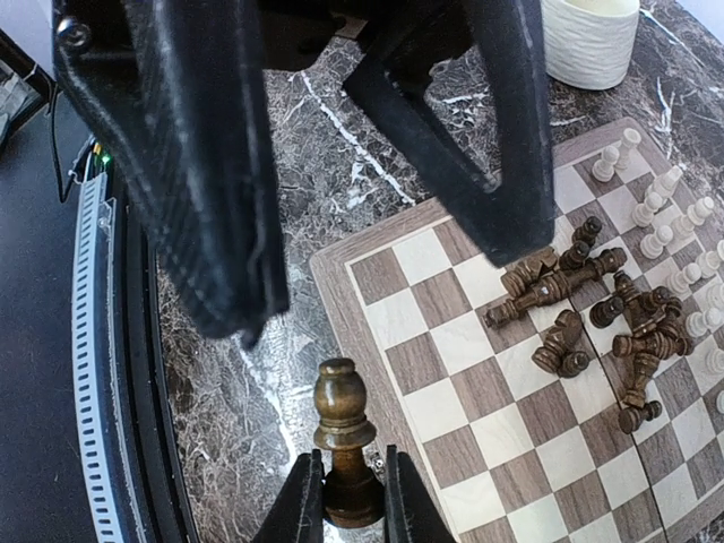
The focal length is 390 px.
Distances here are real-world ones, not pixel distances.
- the point at 432,375–the point at 422,523 distance: 6.4in
- the point at 195,425 z distance from camera: 10.6in
- sensor-to-point at 412,282 distance: 9.5in
